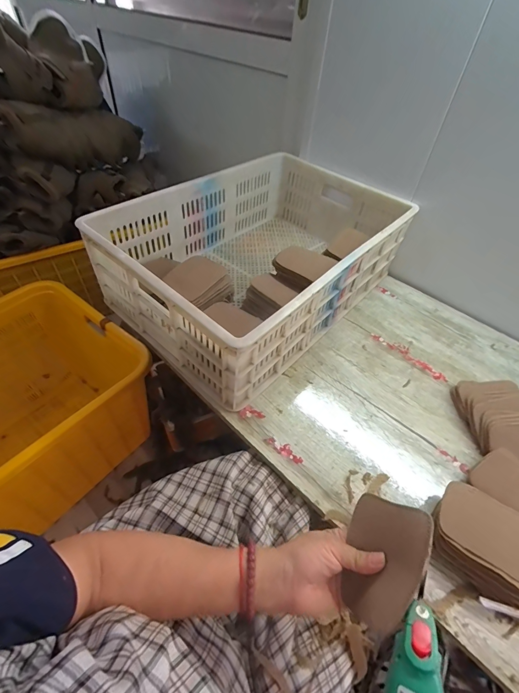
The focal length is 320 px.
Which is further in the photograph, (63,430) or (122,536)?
(63,430)

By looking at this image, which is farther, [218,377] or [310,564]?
[218,377]

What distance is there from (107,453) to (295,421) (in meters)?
0.635

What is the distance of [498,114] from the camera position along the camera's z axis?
622 millimetres

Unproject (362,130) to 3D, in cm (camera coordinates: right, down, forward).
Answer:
(26.7, -56.1, 84.2)

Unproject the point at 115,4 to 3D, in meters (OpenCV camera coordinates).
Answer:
(-0.624, -1.479, 1.402)

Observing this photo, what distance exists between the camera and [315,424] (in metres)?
0.560

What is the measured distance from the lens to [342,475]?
504 mm

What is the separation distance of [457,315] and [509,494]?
0.441 m

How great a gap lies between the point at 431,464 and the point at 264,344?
33.5 centimetres

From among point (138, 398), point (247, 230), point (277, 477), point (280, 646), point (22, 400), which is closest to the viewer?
point (280, 646)

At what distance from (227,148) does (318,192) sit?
0.690 m

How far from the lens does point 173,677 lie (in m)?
0.244

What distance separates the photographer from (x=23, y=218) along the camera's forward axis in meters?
1.099

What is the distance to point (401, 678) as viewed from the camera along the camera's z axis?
0.247 metres

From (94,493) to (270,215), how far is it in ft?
3.371

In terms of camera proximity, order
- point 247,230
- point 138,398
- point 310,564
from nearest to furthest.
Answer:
point 310,564 < point 138,398 < point 247,230

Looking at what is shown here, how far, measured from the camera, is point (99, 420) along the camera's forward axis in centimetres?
75.8

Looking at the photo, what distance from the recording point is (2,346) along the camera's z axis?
103.9cm

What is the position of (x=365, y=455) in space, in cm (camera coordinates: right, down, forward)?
(17.3, 17.7, 52.9)

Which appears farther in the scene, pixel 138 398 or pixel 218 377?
pixel 138 398

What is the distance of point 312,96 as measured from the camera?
813 millimetres

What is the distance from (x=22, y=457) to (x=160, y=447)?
1.555 ft
